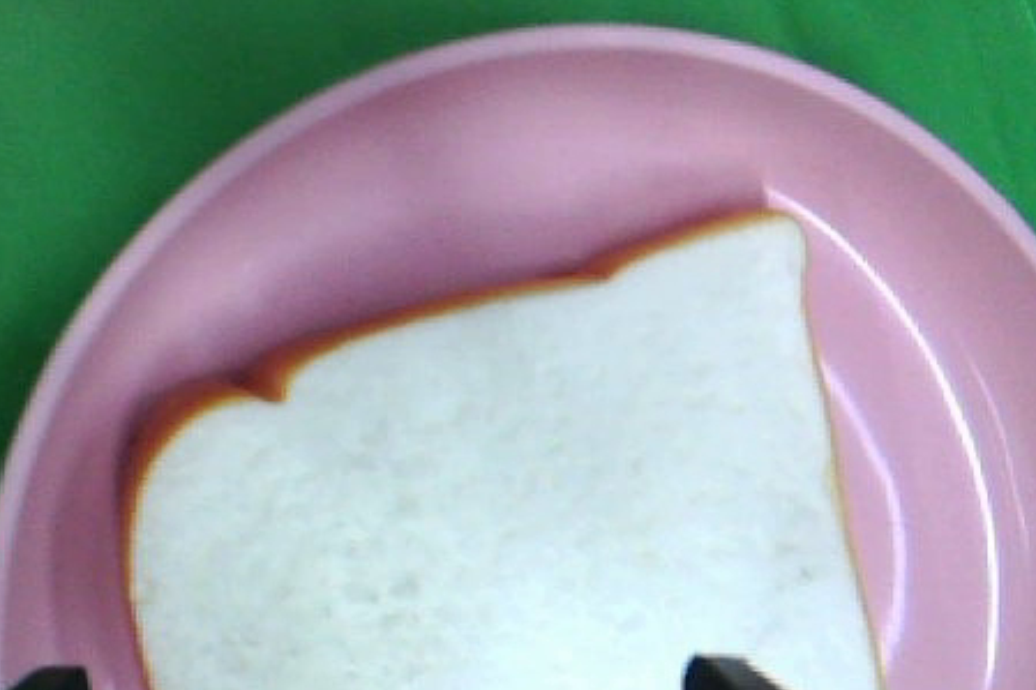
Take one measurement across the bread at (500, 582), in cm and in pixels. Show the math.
True size ≈ 12.7 cm
Edge pixels: (148, 683), (833, 487)
Apparent size = √((833 - 148)² + (683 - 487)²) = 712 px
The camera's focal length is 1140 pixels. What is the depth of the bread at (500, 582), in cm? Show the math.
Depth = focal length · true size / apparent size = 1140 · 12.7 / 712 = 20.3 cm
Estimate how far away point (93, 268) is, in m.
0.20
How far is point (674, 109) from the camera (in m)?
0.20
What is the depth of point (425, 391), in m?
0.19
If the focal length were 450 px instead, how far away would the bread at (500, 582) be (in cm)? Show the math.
Depth = focal length · true size / apparent size = 450 · 12.7 / 712 = 8.0 cm
